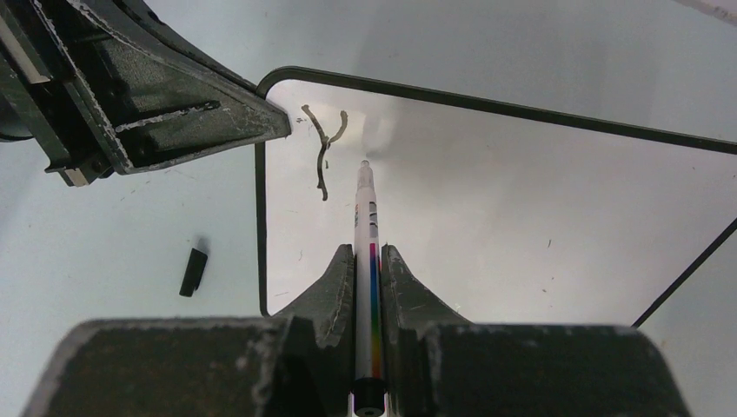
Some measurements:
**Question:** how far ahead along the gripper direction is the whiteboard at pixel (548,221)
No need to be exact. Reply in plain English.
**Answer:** In the pointing direction, the distance still to close between the jaws and the whiteboard at pixel (548,221) is 6 centimeters.

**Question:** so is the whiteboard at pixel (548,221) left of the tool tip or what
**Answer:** No.

